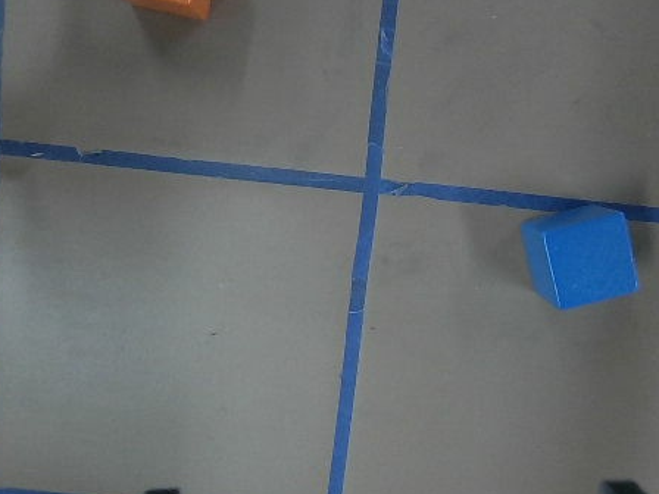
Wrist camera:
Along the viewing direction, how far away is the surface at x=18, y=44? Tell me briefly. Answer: Around 43 centimeters.
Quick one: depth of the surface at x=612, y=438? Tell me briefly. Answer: 46 centimeters or so.
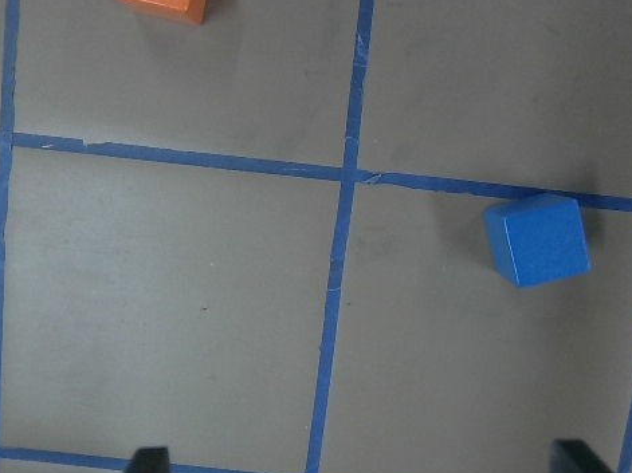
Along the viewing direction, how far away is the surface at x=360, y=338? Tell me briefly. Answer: Around 46 centimeters.
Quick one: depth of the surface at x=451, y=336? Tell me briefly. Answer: 46 centimeters or so.
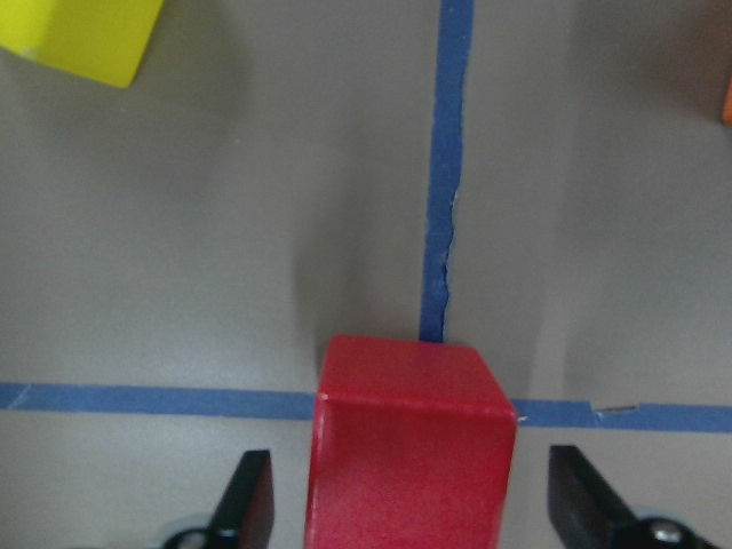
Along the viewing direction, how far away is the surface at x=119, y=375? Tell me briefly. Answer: Around 18 centimeters.
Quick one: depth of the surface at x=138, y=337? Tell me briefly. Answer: 17 centimeters or so.
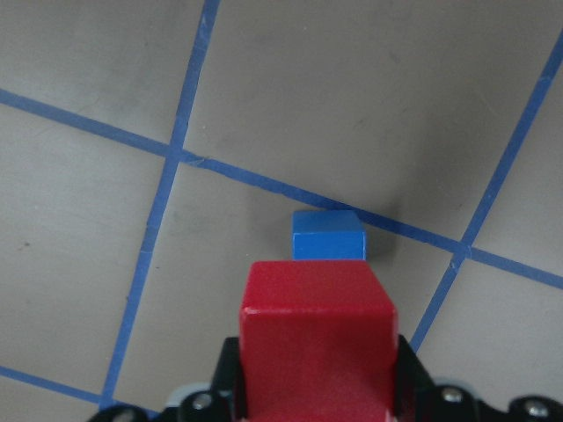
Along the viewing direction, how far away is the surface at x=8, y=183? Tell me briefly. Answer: Around 31 centimeters.
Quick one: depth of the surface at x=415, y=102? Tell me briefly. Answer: 29 centimeters or so.
